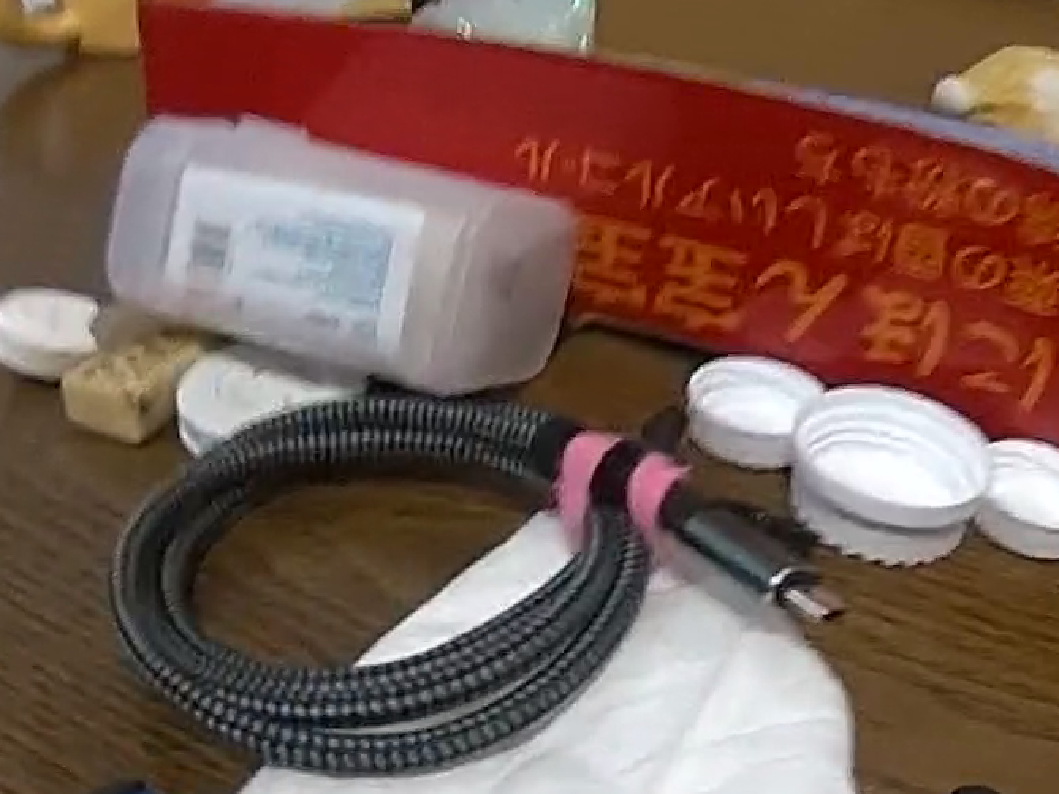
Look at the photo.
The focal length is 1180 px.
In relation to the box near 757,163, is the frosted plastic container near 247,228 right or left in the image?
left
Can you confirm whether the frosted plastic container near 247,228 is narrower than 8.4 centimeters?
yes
